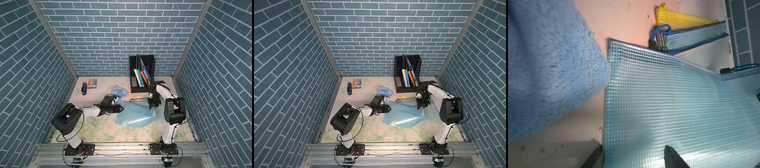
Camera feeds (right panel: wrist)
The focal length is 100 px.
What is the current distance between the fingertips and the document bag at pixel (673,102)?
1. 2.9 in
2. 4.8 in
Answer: 1
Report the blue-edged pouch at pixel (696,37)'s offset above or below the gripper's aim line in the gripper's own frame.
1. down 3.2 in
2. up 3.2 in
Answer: 2
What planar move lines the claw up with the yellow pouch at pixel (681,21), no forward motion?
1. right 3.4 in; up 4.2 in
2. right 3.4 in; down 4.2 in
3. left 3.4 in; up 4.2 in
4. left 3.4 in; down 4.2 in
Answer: 1
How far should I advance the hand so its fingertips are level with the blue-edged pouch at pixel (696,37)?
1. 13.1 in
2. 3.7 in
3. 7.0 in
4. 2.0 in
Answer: 3
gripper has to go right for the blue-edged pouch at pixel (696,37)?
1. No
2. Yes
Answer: 2
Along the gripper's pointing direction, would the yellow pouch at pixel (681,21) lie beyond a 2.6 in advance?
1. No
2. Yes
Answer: 2
